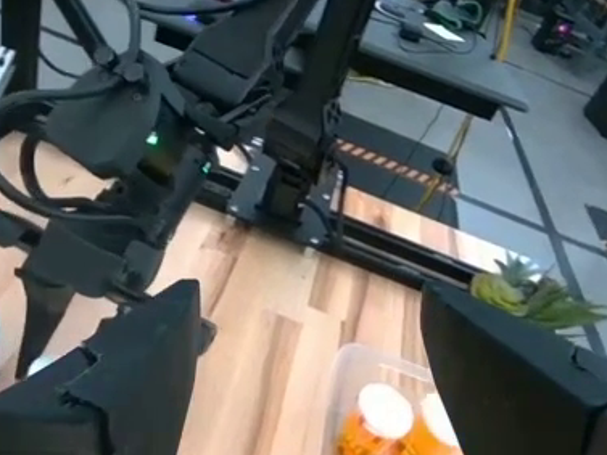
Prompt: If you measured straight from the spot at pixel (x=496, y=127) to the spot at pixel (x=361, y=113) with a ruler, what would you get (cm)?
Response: ~117.7 centimetres

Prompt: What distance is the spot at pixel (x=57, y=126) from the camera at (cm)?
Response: Roughly 28.6 centimetres.

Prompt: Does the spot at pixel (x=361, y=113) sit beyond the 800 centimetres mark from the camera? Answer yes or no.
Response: No.

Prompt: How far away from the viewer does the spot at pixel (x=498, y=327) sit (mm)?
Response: About 85 millimetres.

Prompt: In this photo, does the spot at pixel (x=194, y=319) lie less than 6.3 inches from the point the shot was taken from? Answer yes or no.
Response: Yes.

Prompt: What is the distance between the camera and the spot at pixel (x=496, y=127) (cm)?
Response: Around 380.6 centimetres.

